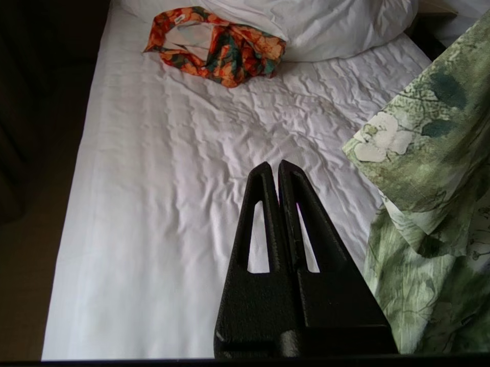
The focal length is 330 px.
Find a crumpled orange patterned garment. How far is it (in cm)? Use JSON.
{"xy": [217, 43], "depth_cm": 97.9}
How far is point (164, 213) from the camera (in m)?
0.691
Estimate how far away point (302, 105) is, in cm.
96.7
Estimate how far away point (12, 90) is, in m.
1.489
